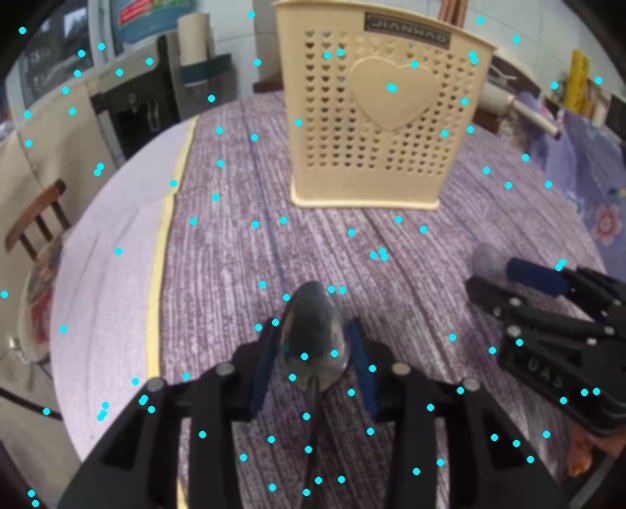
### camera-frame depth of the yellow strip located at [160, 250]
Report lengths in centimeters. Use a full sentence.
From where the picture was taken, the yellow strip located at [160, 250] is about 16 centimeters away.

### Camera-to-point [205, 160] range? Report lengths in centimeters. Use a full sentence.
The distance from the camera to point [205, 160] comes out to 25 centimeters.

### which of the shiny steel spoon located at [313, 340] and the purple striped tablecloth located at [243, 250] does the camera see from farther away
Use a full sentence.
Looking at the shiny steel spoon located at [313, 340] and the purple striped tablecloth located at [243, 250], the one further back is the purple striped tablecloth.

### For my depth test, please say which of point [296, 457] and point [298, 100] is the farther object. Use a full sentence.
From the camera's viewpoint, the farther of point [296, 457] and point [298, 100] is point [298, 100].

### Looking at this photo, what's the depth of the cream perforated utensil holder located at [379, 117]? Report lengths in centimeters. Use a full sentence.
From where the picture was taken, the cream perforated utensil holder located at [379, 117] is about 13 centimeters away.

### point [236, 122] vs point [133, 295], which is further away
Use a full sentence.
Between point [236, 122] and point [133, 295], the object deeper in the scene is point [236, 122].

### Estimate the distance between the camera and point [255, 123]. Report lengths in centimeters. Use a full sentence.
Point [255, 123] appears at a camera distance of 31 centimeters.

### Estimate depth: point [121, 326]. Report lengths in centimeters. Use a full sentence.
From the lens, point [121, 326] is about 12 centimeters away.

